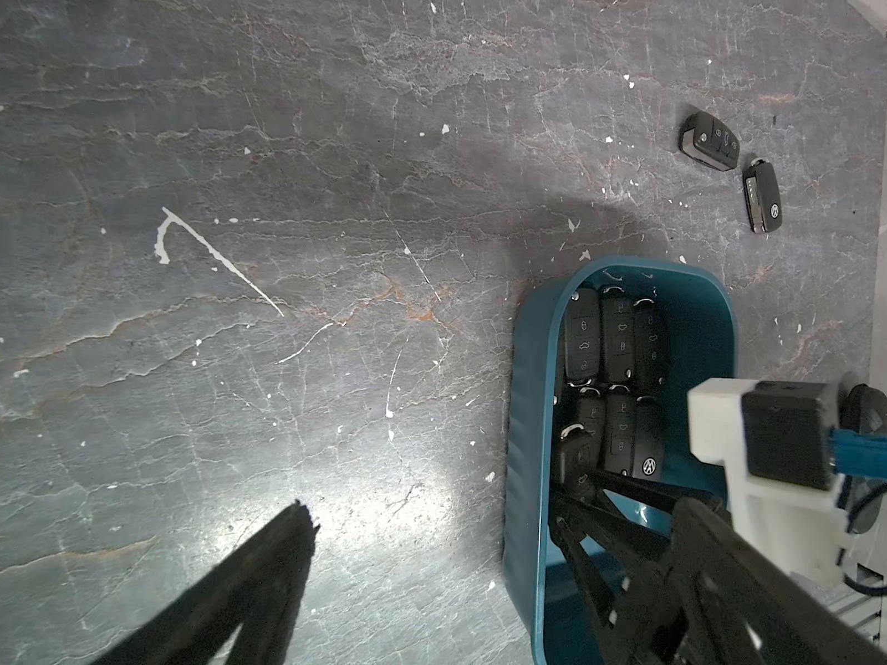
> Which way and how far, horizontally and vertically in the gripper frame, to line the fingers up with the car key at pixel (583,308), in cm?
Right 6.5 cm, down 2.5 cm
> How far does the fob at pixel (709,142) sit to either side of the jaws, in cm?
Right 18.8 cm
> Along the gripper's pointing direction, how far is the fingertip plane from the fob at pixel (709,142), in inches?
Around 11.4 in
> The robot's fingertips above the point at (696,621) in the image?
Yes
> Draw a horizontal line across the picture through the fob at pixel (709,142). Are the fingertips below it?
Yes
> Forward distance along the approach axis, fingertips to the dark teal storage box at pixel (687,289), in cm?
Around 18.7 cm
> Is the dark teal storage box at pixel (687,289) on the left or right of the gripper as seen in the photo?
Right
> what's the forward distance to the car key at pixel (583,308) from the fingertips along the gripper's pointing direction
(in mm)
Around 178 mm
